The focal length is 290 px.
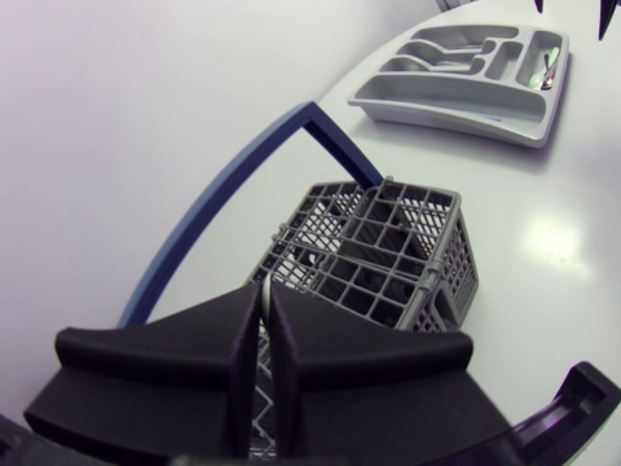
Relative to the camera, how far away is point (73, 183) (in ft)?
1.612

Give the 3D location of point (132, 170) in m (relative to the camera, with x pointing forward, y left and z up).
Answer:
(0.561, 0.397, 0.139)

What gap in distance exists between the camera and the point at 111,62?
451mm

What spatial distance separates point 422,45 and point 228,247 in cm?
57.1

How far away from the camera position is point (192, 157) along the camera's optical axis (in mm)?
628

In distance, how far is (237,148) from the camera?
678mm

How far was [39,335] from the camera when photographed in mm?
523

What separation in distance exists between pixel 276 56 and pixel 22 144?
665 millimetres

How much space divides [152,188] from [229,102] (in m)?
0.276

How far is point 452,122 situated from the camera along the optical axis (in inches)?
13.51

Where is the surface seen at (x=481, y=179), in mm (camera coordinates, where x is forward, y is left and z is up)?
(299, -204, 57)

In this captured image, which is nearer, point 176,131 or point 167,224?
point 176,131

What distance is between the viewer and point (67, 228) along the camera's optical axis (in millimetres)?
512

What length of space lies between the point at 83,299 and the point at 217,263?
42.2 cm

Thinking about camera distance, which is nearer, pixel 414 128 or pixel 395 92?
pixel 414 128

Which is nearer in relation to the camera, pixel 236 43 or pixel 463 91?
pixel 463 91

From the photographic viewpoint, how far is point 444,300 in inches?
7.56
